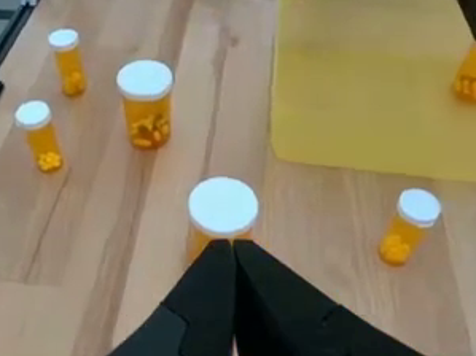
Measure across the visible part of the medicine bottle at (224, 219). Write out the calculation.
Actual size: about 4.1 cm
Edges: (191, 219), (255, 219)
Apparent size = 255 - 191 = 64 px
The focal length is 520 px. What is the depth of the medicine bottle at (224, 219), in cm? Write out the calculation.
Distance = focal length * actual size / apparent size = 520 * 4.1 / 64 = 33.3 cm
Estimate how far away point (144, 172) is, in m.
0.439
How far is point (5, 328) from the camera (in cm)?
35.2
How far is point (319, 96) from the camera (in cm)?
49.4
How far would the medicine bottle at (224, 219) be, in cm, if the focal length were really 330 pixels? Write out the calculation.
Distance = focal length * actual size / apparent size = 330 * 4.1 / 64 = 21.1 cm
